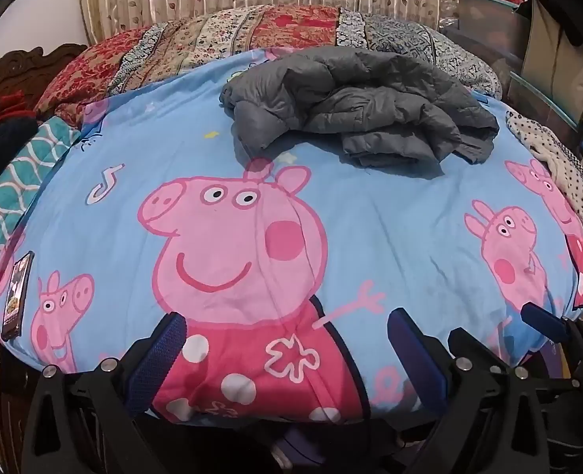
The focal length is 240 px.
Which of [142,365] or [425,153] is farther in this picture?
[425,153]

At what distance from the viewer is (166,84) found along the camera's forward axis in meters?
0.487

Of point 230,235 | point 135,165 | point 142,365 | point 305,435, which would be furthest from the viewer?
point 305,435

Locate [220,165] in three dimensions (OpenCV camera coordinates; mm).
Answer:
(-97, -99, 317)

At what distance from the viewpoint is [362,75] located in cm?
27.4

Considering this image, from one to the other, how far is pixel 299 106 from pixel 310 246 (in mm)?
198

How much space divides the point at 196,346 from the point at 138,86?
0.713 metres

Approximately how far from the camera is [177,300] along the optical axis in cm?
19.7

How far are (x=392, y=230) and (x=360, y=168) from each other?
11.0cm

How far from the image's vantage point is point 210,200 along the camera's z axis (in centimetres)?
27.6

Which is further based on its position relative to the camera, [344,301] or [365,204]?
[365,204]

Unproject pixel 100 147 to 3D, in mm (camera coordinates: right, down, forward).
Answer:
(-460, -222, 427)

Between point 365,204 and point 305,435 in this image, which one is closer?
point 365,204

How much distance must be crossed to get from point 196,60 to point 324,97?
1.495 feet

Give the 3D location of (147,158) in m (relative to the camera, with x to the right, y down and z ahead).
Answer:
(-0.248, -0.138, 0.354)

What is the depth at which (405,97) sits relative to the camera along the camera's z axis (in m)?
0.257

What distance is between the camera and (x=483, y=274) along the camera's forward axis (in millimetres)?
197

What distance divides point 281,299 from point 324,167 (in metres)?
0.188

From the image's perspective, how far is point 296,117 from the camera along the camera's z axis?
30.1 centimetres

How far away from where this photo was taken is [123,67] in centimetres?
48.8

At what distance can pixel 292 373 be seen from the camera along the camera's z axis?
0.520 ft

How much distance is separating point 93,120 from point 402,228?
0.798 m

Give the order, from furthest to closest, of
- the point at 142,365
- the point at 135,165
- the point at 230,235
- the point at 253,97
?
the point at 135,165 > the point at 253,97 > the point at 230,235 > the point at 142,365
